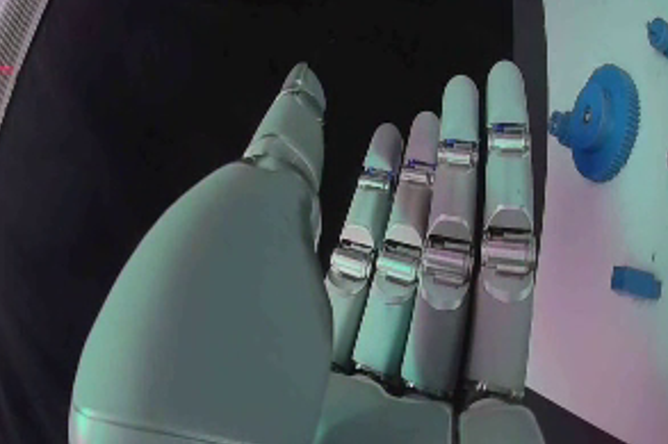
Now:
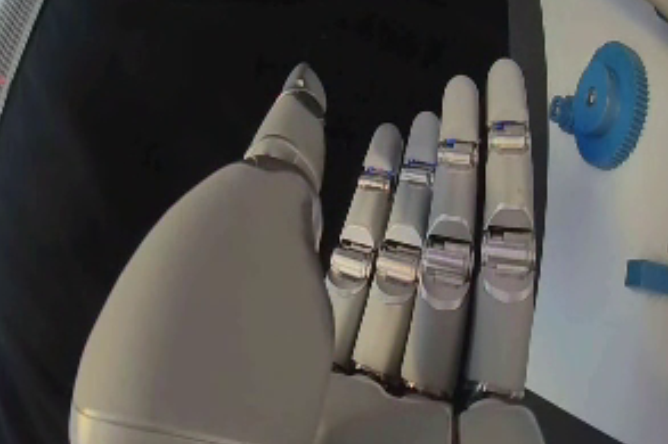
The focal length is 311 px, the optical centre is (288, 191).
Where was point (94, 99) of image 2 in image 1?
[102, 91]
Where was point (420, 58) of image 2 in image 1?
[425, 62]
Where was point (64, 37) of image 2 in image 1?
[72, 29]
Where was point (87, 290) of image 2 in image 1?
[92, 280]
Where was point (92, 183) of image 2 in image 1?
[98, 175]
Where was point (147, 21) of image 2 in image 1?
[155, 16]
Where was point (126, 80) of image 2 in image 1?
[134, 74]
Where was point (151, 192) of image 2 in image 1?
[158, 186]
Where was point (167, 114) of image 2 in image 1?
[175, 110]
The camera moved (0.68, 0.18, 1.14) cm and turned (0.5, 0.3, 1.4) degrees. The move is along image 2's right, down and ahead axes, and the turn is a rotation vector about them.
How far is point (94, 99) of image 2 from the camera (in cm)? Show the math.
Match in image 1: (102, 91)
Lens distortion: too large to triangulate
Depth by eye: about 71.5 cm
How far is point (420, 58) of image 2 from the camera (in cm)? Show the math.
Match in image 1: (425, 62)
Lens distortion: too large to triangulate
Depth by eye: about 48.9 cm
